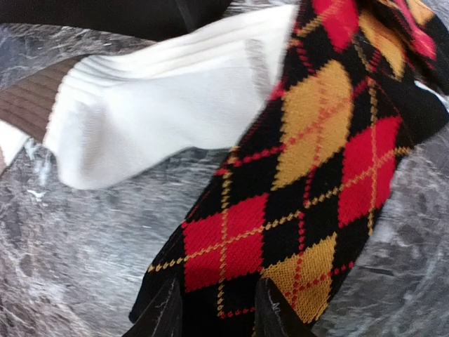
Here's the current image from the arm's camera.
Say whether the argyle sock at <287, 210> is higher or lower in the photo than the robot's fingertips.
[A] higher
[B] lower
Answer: A
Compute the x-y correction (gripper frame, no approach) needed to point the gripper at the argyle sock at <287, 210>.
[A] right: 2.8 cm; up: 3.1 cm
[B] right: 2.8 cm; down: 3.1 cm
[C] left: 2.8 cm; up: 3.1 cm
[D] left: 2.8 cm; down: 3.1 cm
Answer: A
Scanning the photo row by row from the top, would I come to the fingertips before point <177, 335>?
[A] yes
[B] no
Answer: A
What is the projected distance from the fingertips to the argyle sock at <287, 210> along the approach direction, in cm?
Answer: 1.5 cm.
